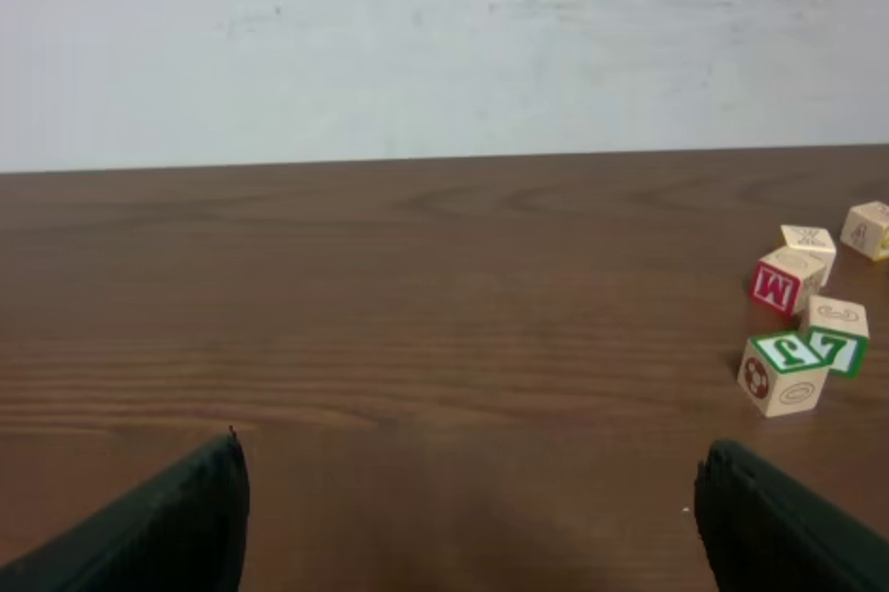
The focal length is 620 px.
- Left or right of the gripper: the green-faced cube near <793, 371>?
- right
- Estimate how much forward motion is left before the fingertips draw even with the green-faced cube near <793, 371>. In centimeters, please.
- 17.6 cm
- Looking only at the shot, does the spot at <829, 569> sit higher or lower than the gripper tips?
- lower
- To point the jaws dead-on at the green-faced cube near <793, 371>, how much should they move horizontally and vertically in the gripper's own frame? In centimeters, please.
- right: 15.9 cm / down: 11.4 cm
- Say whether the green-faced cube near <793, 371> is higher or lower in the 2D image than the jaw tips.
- higher
